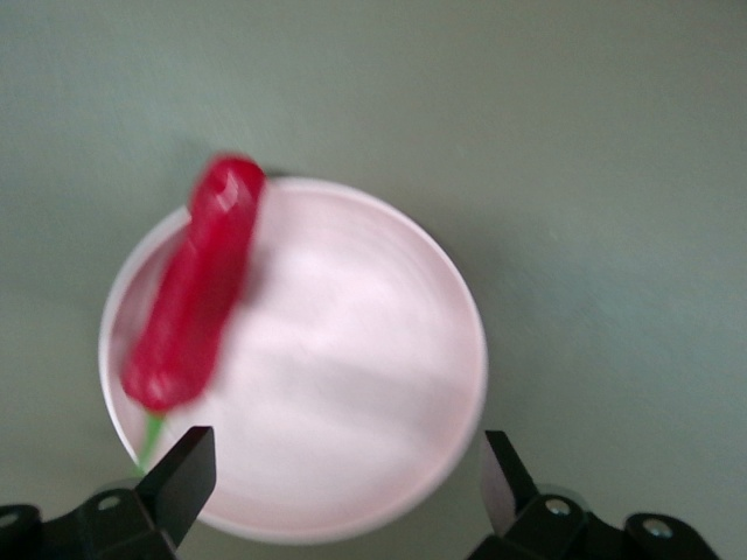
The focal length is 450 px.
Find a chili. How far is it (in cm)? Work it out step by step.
Pixel: (199, 298)
Endpoints: (155, 298), (224, 325)
Span in pixels = √((224 − 155)² + (325 − 298)²) = 74 px
Real span ≈ 3.3 cm
Depth = focal length × real span / span in pixels = 450 × 3.3 / 74 = 20.1 cm
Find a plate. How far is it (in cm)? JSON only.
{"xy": [350, 373], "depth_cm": 25.7}
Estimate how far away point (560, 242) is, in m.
0.257
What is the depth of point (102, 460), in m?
0.263
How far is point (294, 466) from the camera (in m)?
0.264
